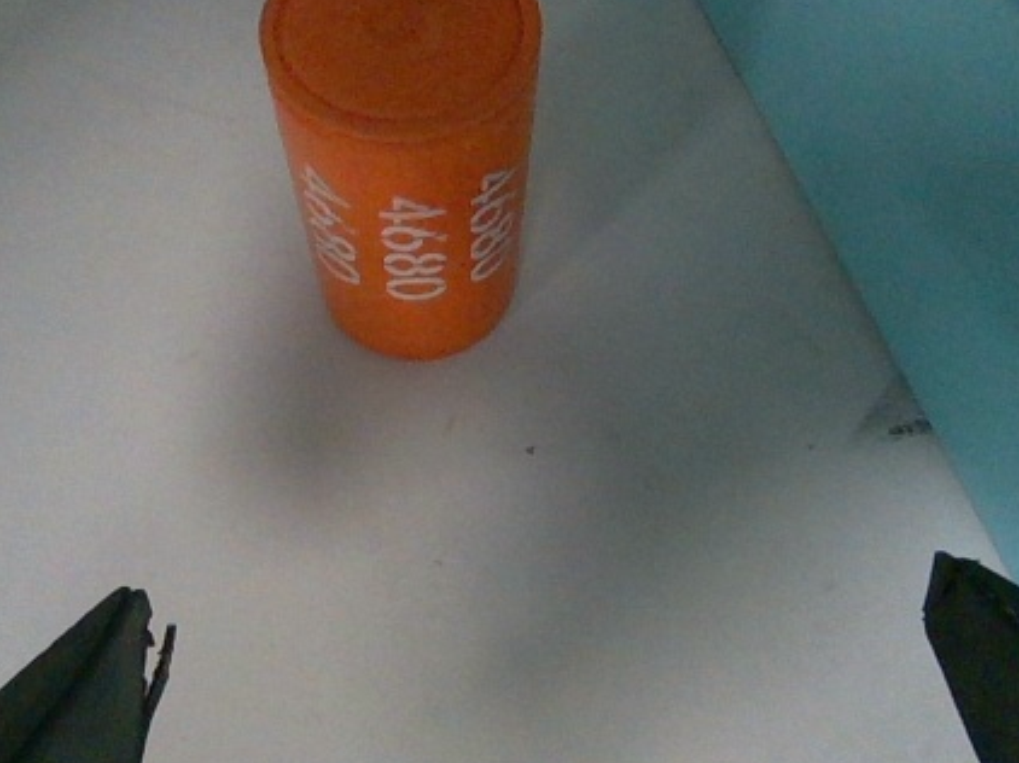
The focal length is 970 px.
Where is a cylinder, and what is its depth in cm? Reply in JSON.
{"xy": [402, 136], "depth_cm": 14.8}
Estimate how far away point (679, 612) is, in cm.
19.4
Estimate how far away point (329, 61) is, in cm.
15.1
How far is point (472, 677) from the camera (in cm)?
18.9
